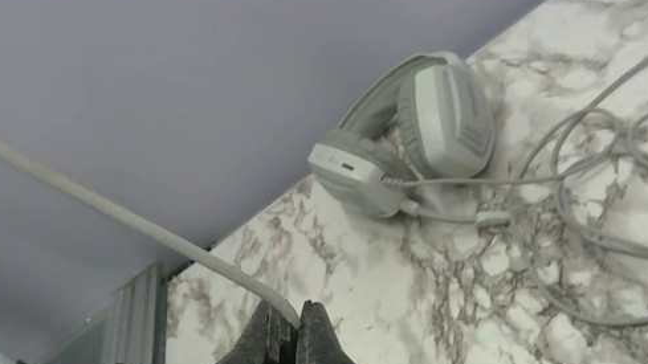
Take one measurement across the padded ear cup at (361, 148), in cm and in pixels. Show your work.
Physical size ≈ 8.9 cm
Opposite edges: (329, 133), (415, 174)
Size in the image = √((415 - 329)² + (174 - 133)²) = 95 px
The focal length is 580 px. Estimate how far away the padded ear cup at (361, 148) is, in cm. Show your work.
Distance = focal length · physical size / size in the image = 580 · 8.9 / 95 = 54.3 cm
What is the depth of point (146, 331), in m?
0.711
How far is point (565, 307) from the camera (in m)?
0.384
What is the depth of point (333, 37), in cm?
68.0
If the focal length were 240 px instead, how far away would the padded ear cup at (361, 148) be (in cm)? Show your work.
Distance = focal length · physical size / size in the image = 240 · 8.9 / 95 = 22.5 cm
